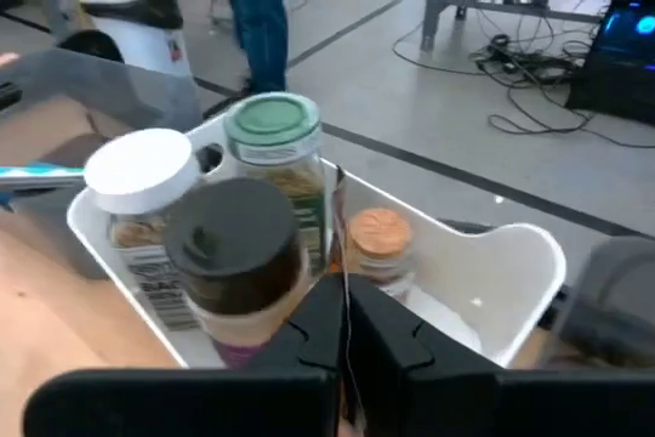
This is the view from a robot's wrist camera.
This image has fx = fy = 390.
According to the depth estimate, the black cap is 12.3 centimeters from the camera.
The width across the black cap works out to 3.9 centimeters.
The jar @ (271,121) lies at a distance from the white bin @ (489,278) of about 12.5 centimeters.
